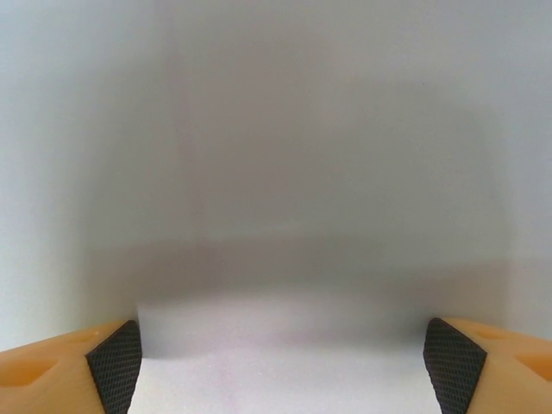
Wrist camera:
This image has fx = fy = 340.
How far apart are the surface at (225, 17) and the surface at (327, 234) in real space, point to point? Tell me briefly. -> Measured point to point, the surface at (225, 17) and the surface at (327, 234) are 2.2 inches apart.
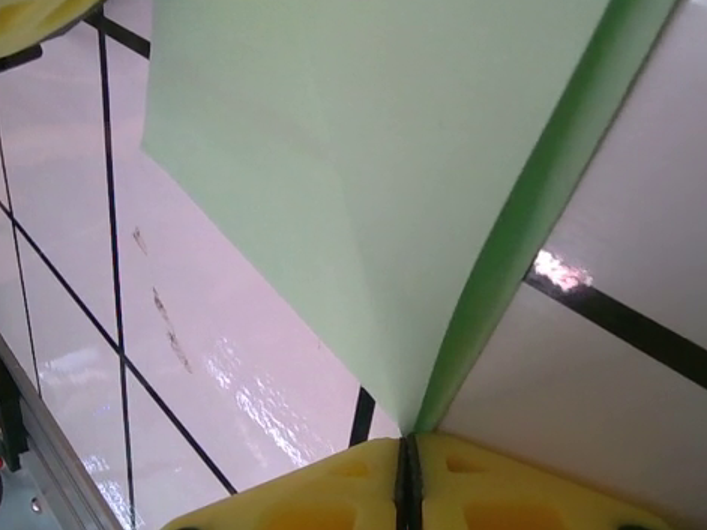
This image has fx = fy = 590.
How far apart are the surface at (176, 527) and the surface at (407, 186) in real space, point to point? Tell me briefly. -> Measured point to point, the surface at (176, 527) and the surface at (407, 186) are 2.0 inches apart.
